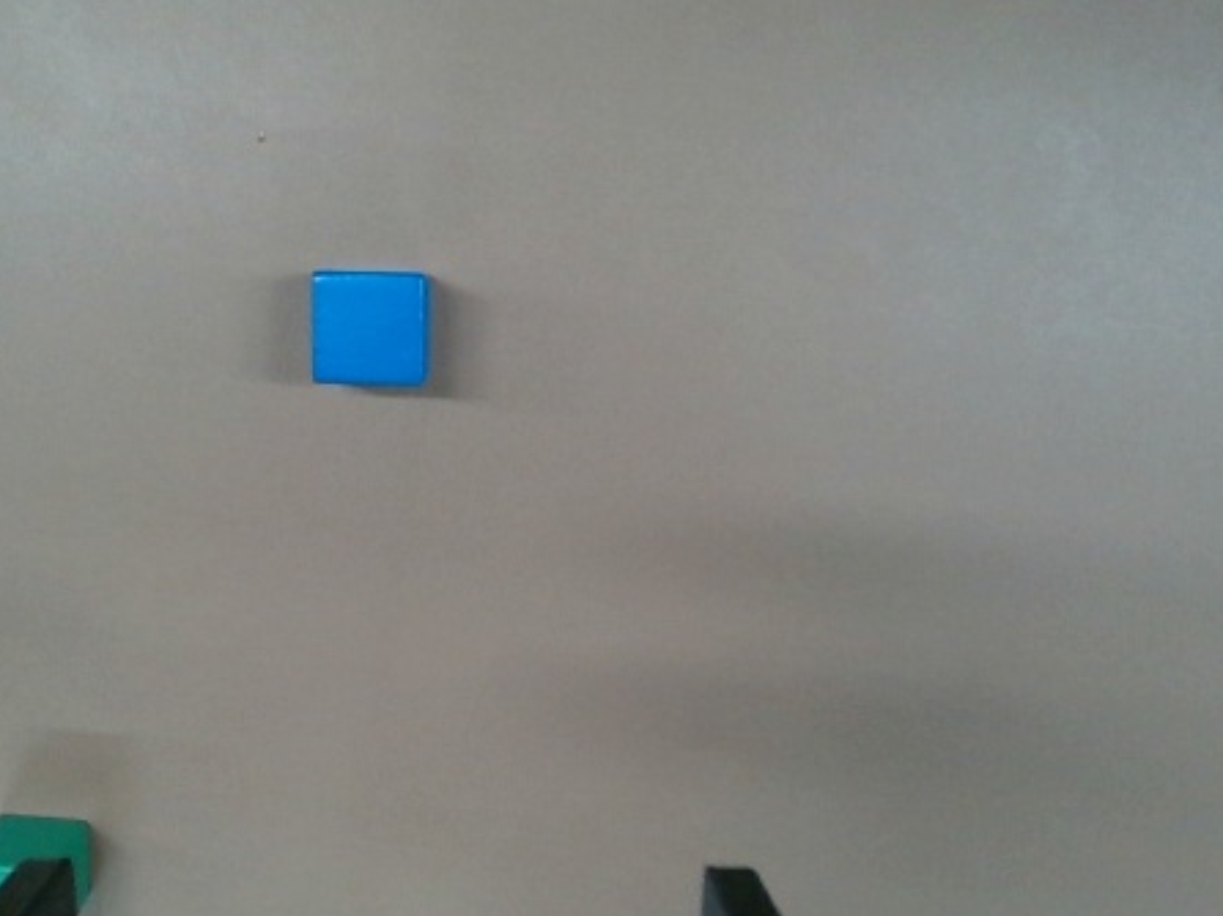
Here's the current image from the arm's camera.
**Which is nearer to the camera, would you say: the green cube seen at column 15, row 837 or the blue block seen at column 368, row 316?**
The blue block.

**What is the true 3D distance from the green cube seen at column 15, row 837 to the blue block seen at column 368, row 316?**
Approx. 34.0 centimeters.

**gripper aperture needed for the blue block seen at column 368, row 316?**
Approx. 4.9 centimeters.

